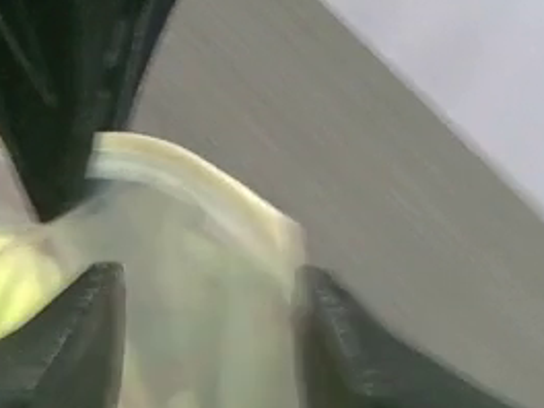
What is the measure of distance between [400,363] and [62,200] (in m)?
0.152

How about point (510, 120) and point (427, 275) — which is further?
point (510, 120)

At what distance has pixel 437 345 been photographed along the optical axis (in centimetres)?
60.9

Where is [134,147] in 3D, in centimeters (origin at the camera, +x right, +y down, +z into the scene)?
(-3.8, -1.6, 22.0)

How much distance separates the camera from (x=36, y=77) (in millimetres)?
214

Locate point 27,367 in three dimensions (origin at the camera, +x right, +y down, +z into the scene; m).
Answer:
(-0.028, 0.019, 0.092)

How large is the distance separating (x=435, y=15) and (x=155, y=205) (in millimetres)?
586

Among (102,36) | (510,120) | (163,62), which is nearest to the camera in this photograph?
(102,36)

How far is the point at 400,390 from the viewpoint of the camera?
0.088 m

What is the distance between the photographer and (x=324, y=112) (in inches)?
27.61

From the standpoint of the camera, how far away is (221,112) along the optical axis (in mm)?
641

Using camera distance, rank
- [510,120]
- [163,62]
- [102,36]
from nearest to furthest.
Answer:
[102,36] → [163,62] → [510,120]

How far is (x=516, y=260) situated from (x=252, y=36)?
30.1cm

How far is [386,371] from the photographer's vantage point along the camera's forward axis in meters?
0.094

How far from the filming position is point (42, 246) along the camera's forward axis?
0.797 ft

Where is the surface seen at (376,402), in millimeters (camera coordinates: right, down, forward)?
(11, 20, 84)

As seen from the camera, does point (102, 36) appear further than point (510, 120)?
No

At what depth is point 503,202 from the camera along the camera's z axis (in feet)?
2.458

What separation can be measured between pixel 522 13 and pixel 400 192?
18.7 cm

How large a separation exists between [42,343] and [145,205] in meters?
0.122

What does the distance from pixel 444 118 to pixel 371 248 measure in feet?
0.676

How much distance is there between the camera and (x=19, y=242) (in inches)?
9.67
